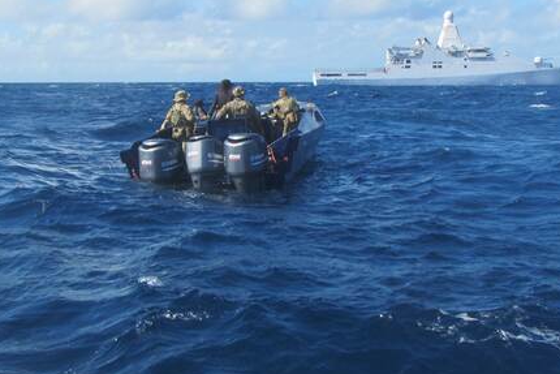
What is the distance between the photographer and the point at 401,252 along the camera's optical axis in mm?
11020

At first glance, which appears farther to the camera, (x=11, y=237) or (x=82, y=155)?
(x=82, y=155)

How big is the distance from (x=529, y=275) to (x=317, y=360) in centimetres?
414

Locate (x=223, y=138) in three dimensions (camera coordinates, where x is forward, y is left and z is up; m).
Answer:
(16.42, 1.40, 1.20)

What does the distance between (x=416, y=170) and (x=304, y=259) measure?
403 inches

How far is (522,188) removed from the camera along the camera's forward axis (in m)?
16.7

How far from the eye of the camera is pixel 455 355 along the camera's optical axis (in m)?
7.12

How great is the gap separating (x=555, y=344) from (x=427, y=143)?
20153 millimetres

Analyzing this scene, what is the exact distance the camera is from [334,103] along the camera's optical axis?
5941 centimetres

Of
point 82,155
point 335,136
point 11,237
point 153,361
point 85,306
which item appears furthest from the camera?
point 335,136

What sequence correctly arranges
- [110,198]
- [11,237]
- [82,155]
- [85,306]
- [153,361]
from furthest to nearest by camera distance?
[82,155] > [110,198] > [11,237] > [85,306] > [153,361]

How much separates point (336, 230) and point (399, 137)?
1782 cm

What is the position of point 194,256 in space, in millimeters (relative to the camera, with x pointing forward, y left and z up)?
(10852, 1375, -1096)

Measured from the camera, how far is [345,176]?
62.3 feet

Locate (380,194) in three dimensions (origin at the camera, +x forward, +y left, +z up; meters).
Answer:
(16.27, -2.43, -0.17)

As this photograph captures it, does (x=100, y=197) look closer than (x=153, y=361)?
No

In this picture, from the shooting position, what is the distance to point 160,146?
16008 millimetres

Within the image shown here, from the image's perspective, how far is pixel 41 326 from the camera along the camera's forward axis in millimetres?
7932

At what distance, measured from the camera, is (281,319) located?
8.01m

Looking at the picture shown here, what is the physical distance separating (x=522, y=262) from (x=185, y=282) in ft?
16.7

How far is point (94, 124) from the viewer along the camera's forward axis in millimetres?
36387

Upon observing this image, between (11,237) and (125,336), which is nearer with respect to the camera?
(125,336)

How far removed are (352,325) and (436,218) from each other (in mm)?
6079
